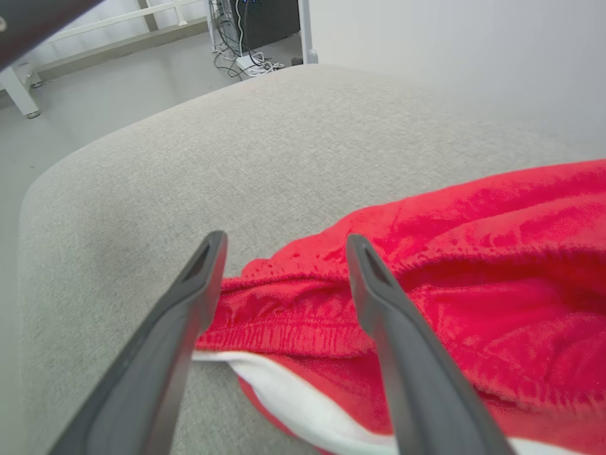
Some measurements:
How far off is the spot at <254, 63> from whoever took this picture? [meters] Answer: 1.483
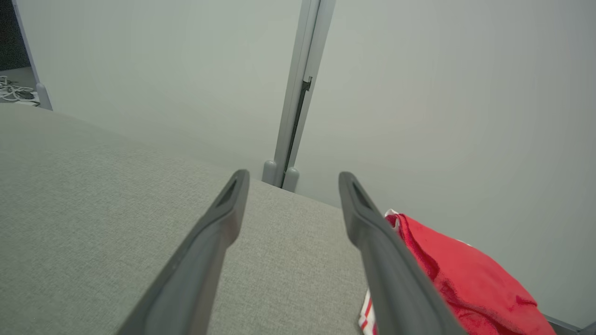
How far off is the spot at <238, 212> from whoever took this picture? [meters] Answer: 0.086
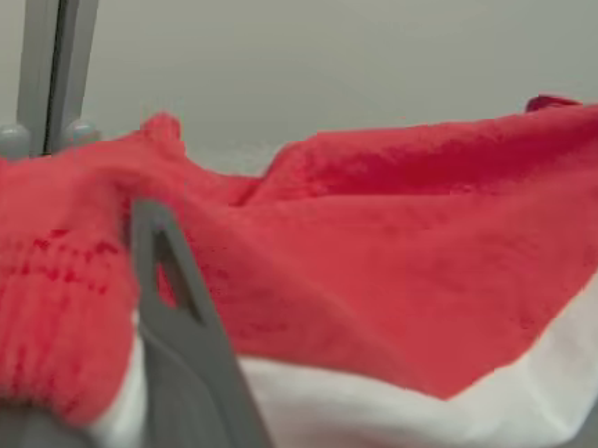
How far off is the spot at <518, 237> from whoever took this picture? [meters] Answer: 0.221
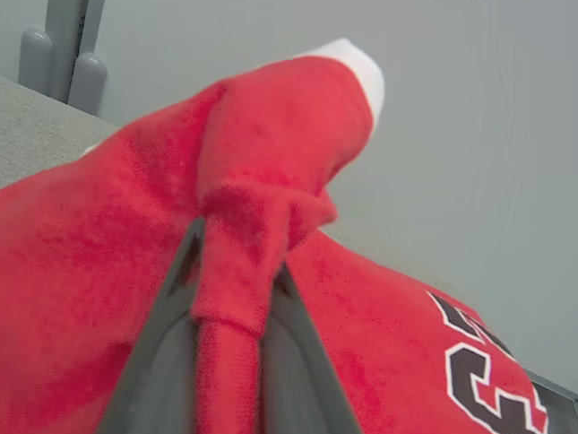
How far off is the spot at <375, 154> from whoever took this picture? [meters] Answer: 0.574
